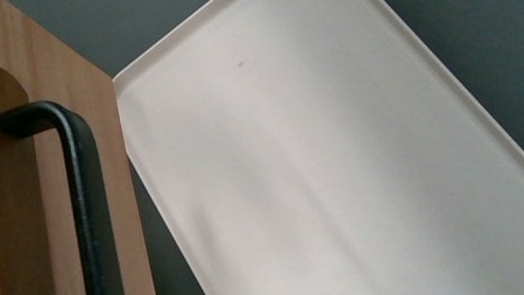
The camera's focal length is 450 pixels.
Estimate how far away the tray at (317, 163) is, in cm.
37.5
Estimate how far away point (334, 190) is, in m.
0.378
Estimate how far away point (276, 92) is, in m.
0.411
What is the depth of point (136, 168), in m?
0.437
